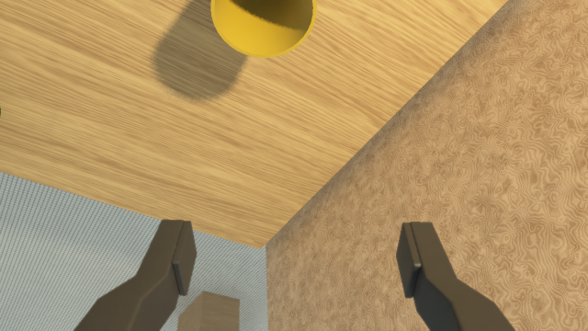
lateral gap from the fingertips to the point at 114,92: Left: 8.6 in.
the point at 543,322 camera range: 13.9 in.
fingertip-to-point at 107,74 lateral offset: Left: 8.6 in.
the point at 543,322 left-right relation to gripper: Right.
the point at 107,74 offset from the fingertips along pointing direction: 14.3 in.
